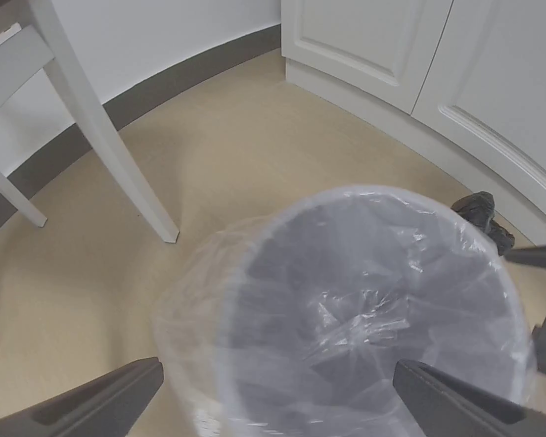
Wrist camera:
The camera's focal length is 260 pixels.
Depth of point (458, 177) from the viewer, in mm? About 513 mm from the camera.
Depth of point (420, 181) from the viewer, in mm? About 522 mm from the camera.
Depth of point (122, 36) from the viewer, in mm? About 502 mm from the camera.
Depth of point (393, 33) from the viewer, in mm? About 417 mm from the camera.
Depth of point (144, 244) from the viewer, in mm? About 453 mm from the camera.
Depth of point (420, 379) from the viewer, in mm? About 68 mm from the camera.
